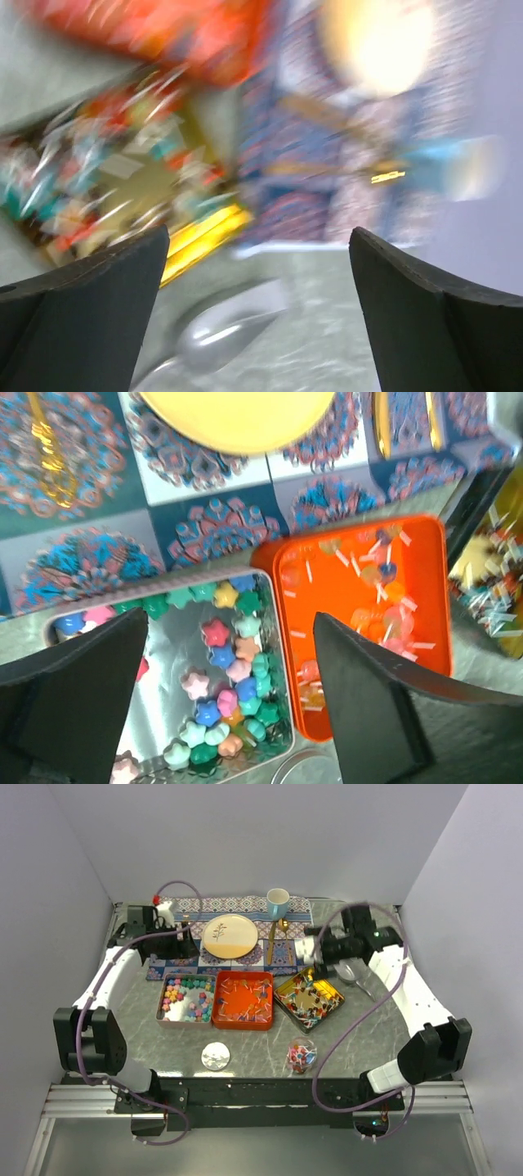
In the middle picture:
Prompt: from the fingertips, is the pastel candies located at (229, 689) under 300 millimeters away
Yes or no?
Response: yes

